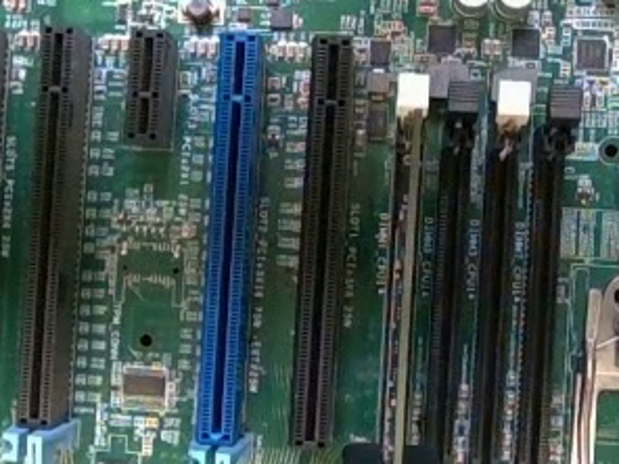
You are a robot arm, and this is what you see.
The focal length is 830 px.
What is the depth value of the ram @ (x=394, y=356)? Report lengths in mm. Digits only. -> 185
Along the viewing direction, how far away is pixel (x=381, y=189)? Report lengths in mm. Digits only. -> 187
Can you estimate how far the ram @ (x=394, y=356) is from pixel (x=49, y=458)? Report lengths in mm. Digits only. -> 80
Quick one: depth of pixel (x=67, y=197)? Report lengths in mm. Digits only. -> 190
